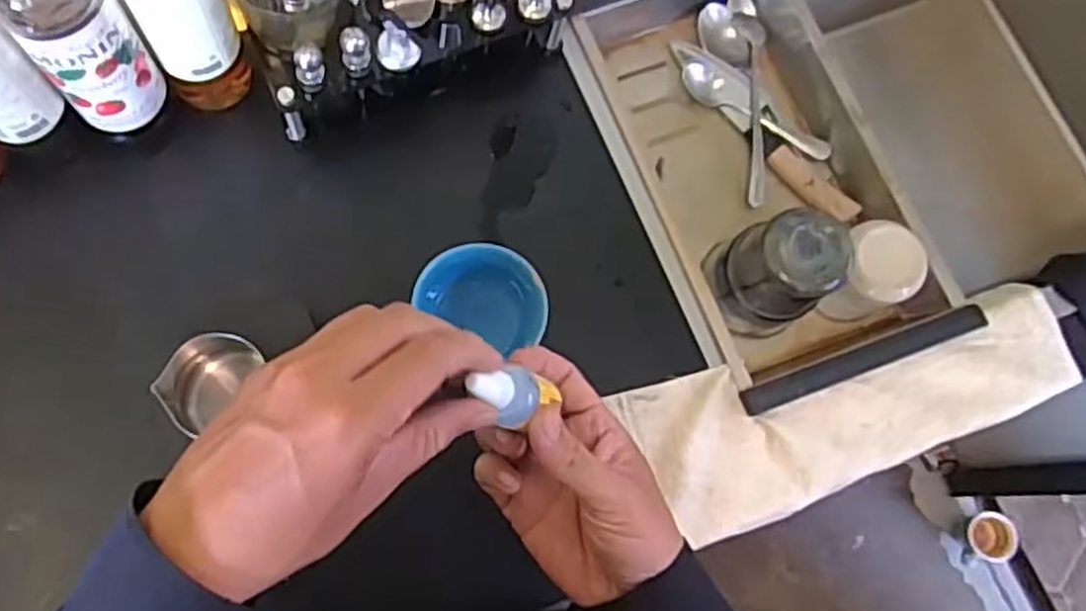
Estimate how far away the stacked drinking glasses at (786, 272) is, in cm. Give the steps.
Opposite edges: (717, 305), (847, 229)
True size ≈ 11.9 cm
Size in the image = √((847 − 717)² + (305 − 229)²) = 151 px
Focal length ≈ 790 px
Depth = focal length × true size / size in the image = 790 × 11.9 / 151 = 62.3 cm
